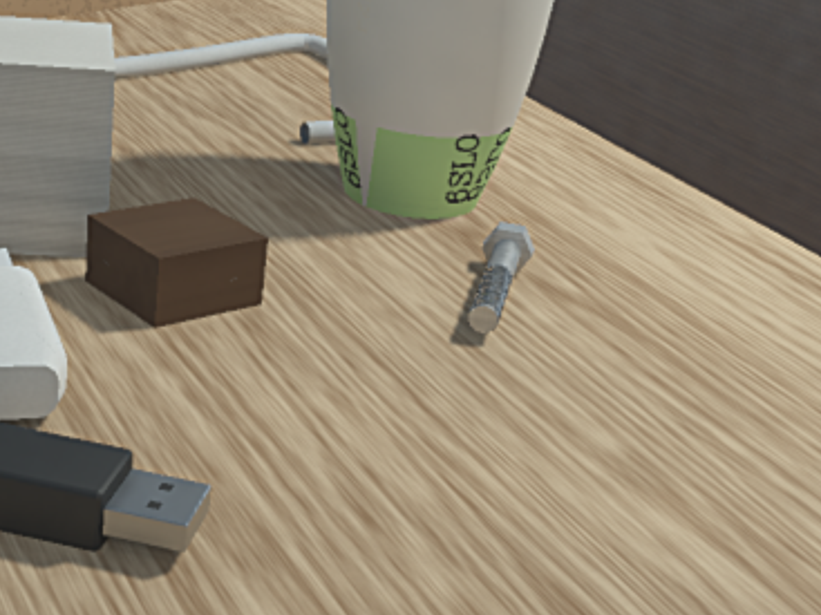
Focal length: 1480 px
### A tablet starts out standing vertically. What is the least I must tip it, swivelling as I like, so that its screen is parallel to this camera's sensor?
23 degrees.

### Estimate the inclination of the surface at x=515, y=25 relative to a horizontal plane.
85 degrees.

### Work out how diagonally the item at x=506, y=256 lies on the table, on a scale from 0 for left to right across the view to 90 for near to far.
80 degrees.

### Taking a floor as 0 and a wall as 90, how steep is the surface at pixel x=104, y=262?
90 degrees.

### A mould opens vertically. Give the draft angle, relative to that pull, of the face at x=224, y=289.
0 degrees.

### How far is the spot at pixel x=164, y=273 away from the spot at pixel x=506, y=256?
7.6 cm.

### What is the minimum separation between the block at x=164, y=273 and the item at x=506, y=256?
4.0 cm.

